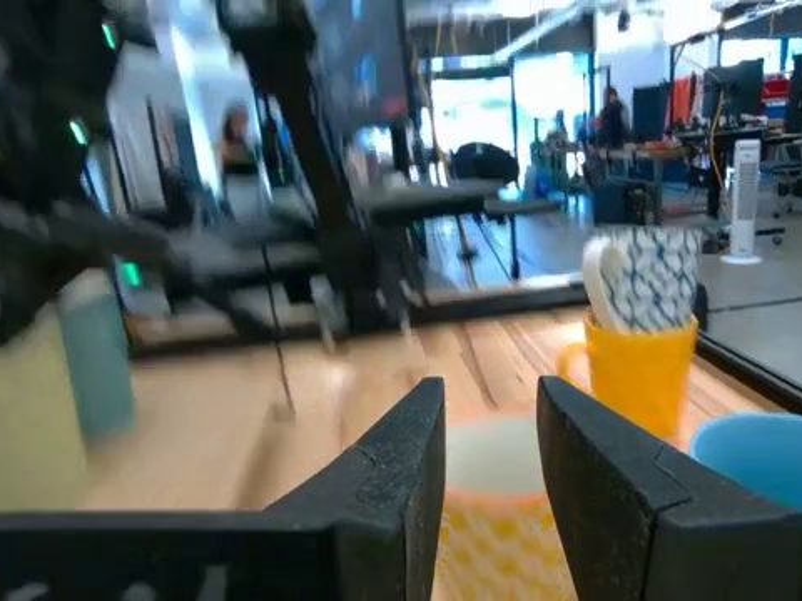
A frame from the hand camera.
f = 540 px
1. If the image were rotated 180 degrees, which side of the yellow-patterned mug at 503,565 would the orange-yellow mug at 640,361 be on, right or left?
left
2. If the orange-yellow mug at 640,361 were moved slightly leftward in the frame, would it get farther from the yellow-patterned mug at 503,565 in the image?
no
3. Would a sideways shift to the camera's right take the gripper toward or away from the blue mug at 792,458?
toward
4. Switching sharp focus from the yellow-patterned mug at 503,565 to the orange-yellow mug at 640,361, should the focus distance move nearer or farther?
farther
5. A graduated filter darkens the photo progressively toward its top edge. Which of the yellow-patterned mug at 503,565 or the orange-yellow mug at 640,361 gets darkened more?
the orange-yellow mug
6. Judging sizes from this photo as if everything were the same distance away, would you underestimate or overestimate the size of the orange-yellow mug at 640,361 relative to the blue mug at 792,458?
underestimate
